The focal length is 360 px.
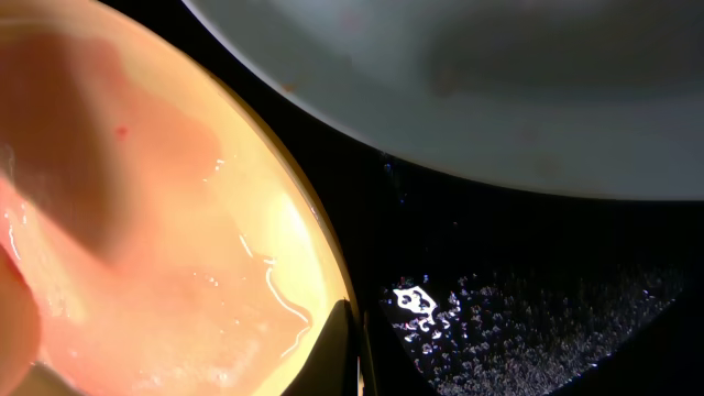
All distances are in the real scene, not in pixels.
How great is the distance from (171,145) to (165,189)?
0.014m

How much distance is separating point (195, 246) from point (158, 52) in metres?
0.057

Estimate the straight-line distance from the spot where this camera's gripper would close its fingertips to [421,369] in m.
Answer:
0.033

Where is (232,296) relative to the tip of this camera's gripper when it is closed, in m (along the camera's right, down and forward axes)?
(-0.037, -0.003, 0.018)

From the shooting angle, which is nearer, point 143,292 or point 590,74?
point 590,74

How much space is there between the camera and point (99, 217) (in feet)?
0.386

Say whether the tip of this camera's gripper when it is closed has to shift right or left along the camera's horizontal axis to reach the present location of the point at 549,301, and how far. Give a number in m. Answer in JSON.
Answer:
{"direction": "right", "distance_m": 0.053}

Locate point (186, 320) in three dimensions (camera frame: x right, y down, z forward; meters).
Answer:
(-0.055, 0.042, 0.121)

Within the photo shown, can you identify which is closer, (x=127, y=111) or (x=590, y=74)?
(x=590, y=74)

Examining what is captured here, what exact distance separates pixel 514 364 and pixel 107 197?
13.4 centimetres

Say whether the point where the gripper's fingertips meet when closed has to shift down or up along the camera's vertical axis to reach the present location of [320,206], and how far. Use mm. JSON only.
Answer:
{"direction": "up", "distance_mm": 32}

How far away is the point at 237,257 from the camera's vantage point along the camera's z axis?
0.356 feet

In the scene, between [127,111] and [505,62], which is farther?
[127,111]

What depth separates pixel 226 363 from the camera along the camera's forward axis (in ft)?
0.394

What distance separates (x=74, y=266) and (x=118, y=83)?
2.81 inches

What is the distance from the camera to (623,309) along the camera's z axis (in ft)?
0.285

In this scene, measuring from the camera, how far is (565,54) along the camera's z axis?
0.240 feet

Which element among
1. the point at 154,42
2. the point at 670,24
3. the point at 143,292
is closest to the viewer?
the point at 670,24

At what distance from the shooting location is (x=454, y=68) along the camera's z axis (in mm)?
79

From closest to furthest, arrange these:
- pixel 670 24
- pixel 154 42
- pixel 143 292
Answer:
pixel 670 24 → pixel 154 42 → pixel 143 292

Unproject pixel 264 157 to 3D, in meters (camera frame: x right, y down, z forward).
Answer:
(-0.023, -0.011, 0.097)

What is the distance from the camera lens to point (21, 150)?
4.59 inches

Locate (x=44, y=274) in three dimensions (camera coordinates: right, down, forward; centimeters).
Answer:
(-11.3, 2.9, 13.2)

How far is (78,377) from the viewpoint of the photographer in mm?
140

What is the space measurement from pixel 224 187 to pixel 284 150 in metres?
0.022

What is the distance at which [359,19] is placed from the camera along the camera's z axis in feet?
0.261
